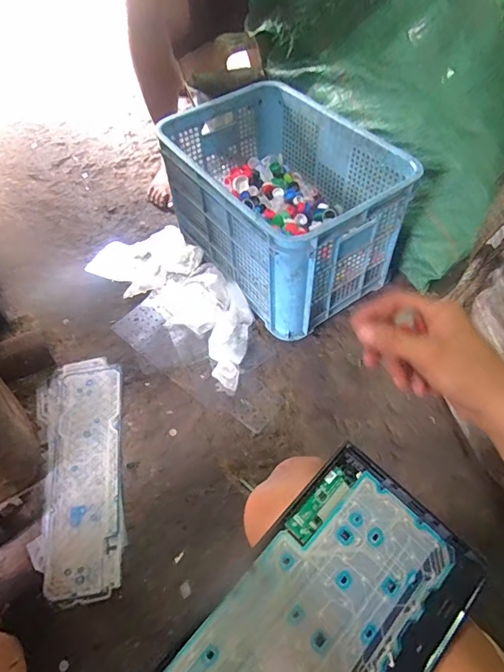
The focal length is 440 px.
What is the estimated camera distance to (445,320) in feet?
1.15

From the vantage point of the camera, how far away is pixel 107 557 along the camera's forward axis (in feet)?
2.44

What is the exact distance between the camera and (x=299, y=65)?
3.340ft

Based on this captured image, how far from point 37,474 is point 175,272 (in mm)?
544

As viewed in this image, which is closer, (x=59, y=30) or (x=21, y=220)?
(x=21, y=220)

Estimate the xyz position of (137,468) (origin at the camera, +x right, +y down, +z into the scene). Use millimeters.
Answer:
(-219, 253, 837)

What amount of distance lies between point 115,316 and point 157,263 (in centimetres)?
18.0

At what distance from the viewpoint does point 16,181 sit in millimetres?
1337

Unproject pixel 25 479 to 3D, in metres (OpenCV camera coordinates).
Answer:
(-0.410, 0.260, 0.793)

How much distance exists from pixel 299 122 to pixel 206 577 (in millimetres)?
986

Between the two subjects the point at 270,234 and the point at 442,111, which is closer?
the point at 270,234

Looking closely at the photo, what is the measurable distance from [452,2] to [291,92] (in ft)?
1.14

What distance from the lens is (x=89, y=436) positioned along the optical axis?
871 millimetres

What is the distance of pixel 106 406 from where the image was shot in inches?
35.89

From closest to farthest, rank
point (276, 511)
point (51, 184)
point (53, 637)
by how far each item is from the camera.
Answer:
point (276, 511)
point (53, 637)
point (51, 184)

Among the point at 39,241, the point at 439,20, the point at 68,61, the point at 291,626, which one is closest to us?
the point at 291,626

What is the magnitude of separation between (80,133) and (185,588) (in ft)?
4.55

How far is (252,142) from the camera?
1.14 meters

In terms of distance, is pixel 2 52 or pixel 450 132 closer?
pixel 450 132

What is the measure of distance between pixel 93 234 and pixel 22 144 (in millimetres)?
513

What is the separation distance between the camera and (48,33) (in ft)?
5.81

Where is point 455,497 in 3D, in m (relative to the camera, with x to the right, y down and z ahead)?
(0.364, 0.289, 0.784)

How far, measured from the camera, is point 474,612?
692 mm
